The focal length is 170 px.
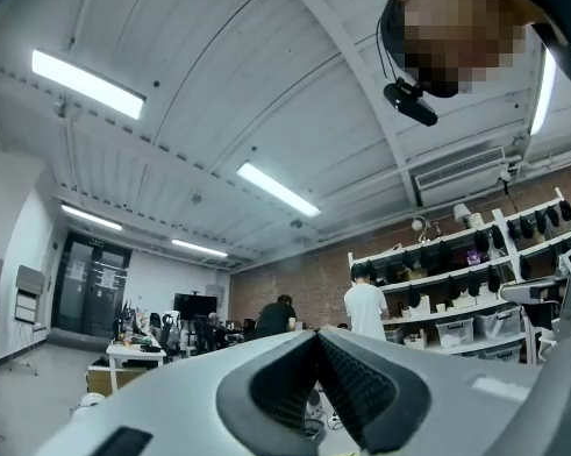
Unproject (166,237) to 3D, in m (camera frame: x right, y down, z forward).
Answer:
(-2.817, 0.202, 3.864)

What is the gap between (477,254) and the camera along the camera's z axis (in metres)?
1.192

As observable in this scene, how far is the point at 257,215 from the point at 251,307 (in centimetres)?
263.3

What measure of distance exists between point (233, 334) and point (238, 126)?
3791 mm

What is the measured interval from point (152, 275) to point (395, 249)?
5.258 meters

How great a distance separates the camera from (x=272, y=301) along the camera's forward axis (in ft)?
13.029

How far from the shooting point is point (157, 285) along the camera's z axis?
3.903 m

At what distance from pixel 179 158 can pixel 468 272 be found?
3.535 m

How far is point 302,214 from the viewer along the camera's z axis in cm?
315.2

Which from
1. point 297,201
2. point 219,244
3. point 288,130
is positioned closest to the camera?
point 288,130

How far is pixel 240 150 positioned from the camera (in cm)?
193.1

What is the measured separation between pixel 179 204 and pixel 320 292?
9.810ft

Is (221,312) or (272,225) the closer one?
(272,225)

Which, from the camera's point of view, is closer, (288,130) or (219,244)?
(288,130)

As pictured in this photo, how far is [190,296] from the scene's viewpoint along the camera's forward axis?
4.393 m

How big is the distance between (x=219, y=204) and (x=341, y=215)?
215.3cm

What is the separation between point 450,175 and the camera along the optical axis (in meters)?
1.582

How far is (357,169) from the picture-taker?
2119 mm

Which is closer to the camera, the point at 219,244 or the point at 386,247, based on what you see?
the point at 386,247

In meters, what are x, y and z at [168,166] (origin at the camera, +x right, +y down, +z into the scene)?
(-1.410, -0.729, 1.906)

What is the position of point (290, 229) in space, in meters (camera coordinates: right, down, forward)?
(0.092, 0.035, 3.625)

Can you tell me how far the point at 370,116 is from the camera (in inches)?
57.28

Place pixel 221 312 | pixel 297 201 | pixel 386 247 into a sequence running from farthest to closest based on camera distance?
1. pixel 221 312
2. pixel 386 247
3. pixel 297 201
